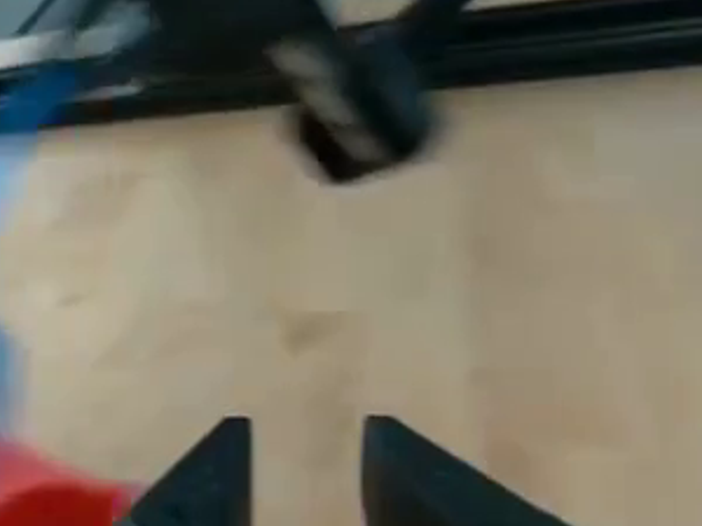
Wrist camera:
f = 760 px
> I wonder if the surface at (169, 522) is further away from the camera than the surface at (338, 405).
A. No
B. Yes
A
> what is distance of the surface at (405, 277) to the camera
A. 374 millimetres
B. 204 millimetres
A
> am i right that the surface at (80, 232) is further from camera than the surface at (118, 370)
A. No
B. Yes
B
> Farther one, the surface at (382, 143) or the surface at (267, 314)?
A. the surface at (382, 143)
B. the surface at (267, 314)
B
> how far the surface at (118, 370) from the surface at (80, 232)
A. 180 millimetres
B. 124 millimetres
B
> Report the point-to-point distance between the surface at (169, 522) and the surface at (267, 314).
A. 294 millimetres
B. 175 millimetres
A
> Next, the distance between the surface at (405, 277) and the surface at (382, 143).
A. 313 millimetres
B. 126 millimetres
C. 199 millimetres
B
